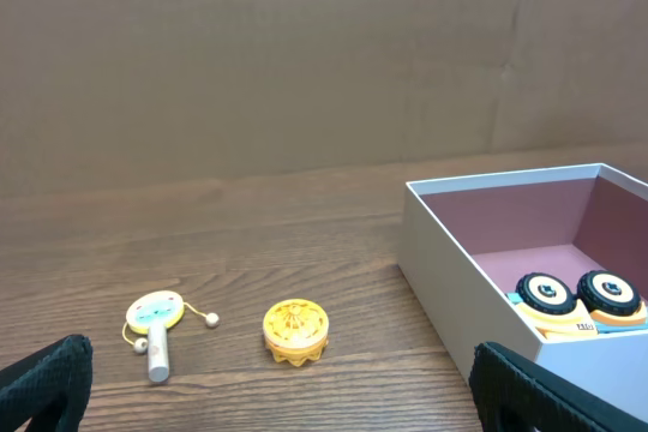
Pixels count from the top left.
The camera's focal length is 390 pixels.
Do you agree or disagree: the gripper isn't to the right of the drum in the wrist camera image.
Disagree
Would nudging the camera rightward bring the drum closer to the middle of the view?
No
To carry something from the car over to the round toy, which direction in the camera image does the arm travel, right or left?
Left
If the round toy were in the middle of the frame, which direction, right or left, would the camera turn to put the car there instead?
Right
